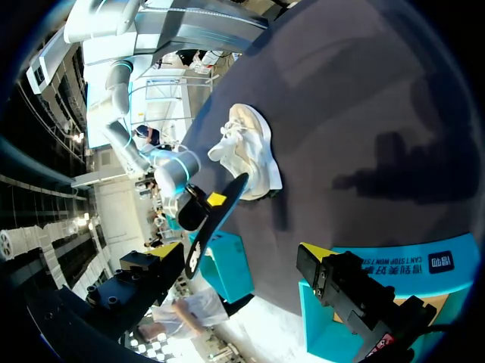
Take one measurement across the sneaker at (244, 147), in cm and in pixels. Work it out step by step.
True size: about 23.5 cm
Edge pixels: (225, 123), (278, 191)
Size in the image = sqrt((278 - 225)^2 + (191 - 123)^2) = 86 px
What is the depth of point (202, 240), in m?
0.290
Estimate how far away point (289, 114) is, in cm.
35.3
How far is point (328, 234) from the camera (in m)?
0.321
